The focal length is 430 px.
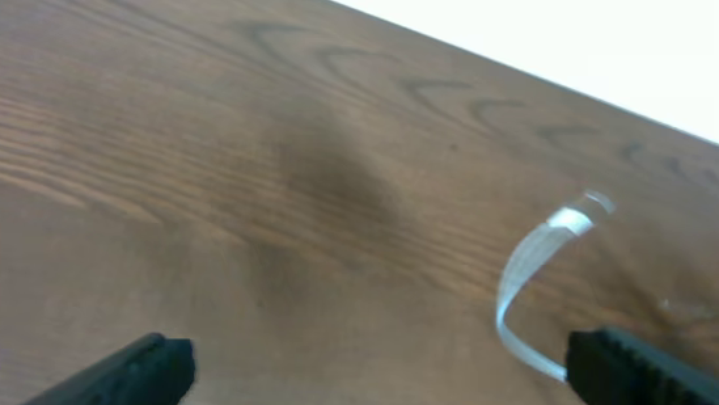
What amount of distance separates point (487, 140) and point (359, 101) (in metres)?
0.17

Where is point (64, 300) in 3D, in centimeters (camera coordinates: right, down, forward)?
(-22.3, 7.5, 33.1)

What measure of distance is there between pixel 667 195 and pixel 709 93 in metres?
0.17

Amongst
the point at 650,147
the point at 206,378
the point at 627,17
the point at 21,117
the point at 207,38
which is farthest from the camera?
the point at 650,147

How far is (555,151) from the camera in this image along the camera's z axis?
21.55 inches

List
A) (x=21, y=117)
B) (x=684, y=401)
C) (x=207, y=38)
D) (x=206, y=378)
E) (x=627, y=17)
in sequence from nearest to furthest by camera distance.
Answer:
1. (x=684, y=401)
2. (x=206, y=378)
3. (x=21, y=117)
4. (x=207, y=38)
5. (x=627, y=17)

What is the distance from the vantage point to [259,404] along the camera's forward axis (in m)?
0.33

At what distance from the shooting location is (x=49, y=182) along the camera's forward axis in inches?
14.39

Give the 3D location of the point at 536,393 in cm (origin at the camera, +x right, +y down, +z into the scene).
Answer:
(17.0, 18.4, 39.6)

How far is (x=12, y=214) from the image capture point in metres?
0.35

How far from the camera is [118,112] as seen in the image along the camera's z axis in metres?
0.41

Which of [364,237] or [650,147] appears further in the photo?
[650,147]

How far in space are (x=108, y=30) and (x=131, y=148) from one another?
14.4 centimetres

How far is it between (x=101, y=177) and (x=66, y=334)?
0.434ft

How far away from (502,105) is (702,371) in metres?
0.39

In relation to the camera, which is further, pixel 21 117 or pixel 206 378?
pixel 21 117

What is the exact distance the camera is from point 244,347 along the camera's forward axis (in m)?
0.35

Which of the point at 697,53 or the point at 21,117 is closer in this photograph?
the point at 21,117

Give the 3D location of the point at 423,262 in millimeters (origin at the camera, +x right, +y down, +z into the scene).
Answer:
(65, 61, 425)

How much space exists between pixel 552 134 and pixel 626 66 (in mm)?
152

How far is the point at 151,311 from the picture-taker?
0.34m

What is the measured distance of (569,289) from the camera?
1.503 ft

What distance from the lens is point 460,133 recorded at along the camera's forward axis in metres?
0.52
